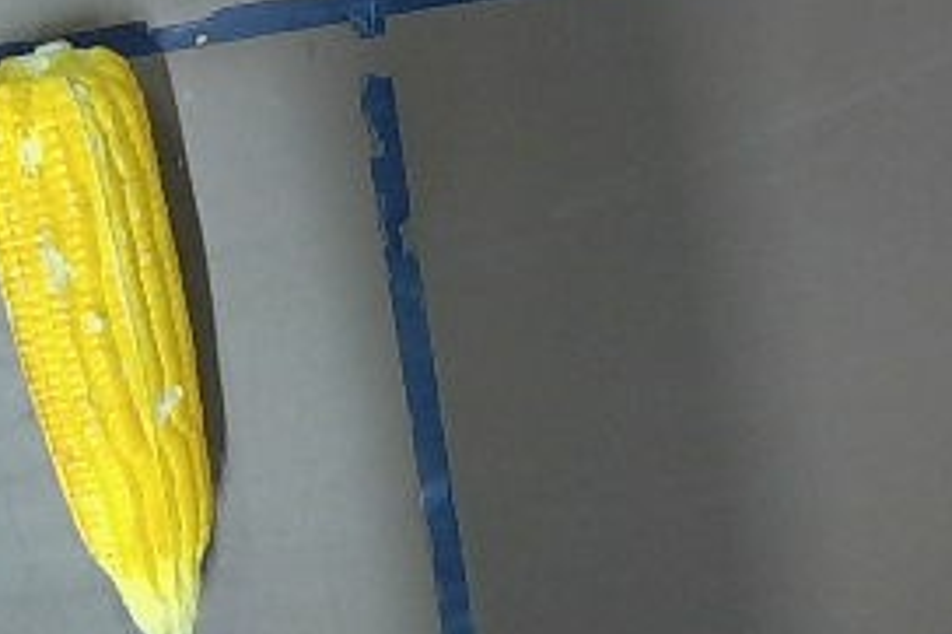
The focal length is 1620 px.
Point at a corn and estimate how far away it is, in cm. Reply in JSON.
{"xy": [68, 176], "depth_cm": 43.8}
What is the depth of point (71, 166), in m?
0.438
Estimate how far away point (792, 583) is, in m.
0.513
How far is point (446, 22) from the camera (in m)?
0.475
